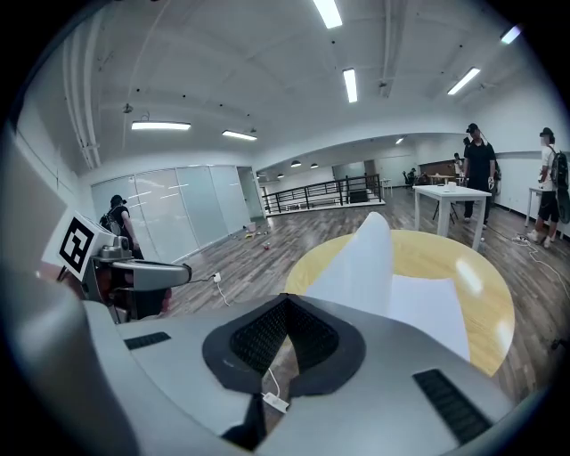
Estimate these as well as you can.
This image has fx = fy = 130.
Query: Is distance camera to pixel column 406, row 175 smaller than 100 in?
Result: nope
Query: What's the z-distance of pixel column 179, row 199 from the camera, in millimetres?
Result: Estimated at 2944 mm.
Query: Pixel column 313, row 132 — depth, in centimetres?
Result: It's about 376.8 cm away.
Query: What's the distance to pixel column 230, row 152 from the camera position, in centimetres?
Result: Somewhere near 420.8 cm.
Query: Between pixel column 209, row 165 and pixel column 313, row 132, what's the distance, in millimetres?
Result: Roughly 3483 mm.
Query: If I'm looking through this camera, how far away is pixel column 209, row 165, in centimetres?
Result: 360.5 cm.
